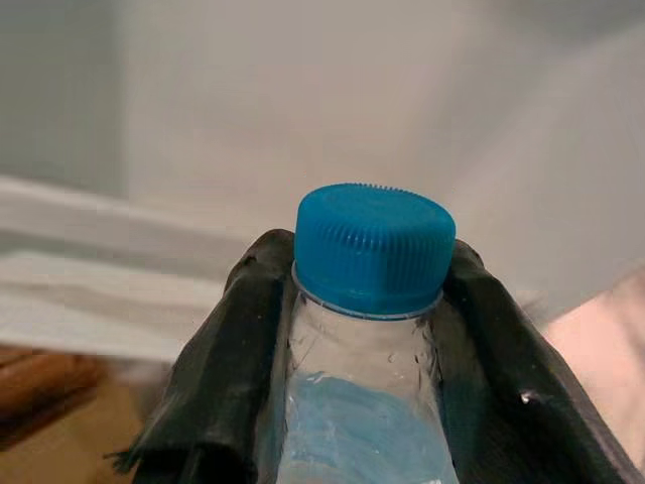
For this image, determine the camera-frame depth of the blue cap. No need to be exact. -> 64 mm
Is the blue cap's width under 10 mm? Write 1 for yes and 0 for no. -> 0
